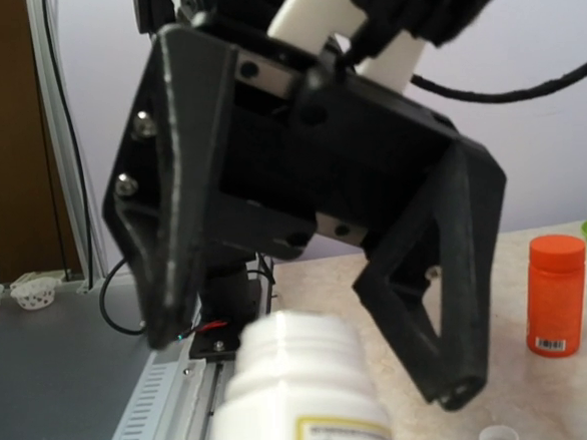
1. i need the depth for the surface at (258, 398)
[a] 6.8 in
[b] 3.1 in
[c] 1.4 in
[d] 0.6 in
[b]
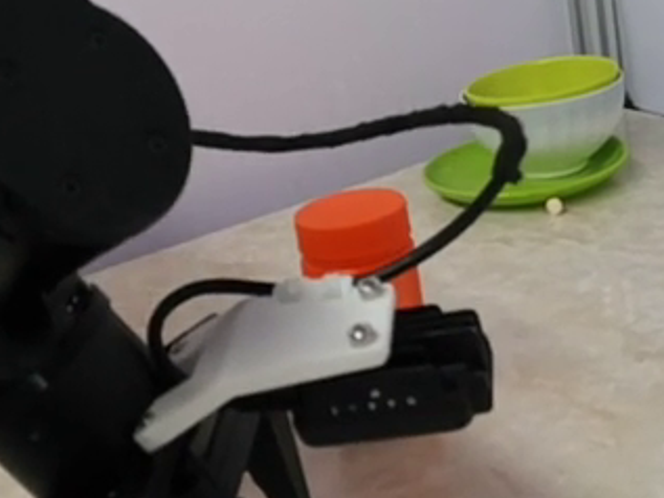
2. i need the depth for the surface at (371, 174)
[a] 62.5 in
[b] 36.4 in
[b]
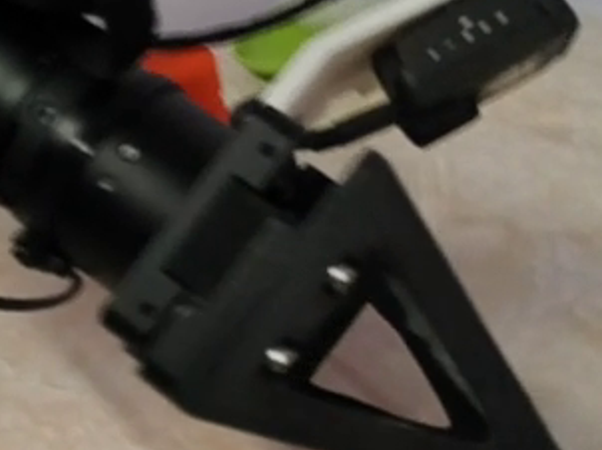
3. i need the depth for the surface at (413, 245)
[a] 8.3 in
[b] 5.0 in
[a]
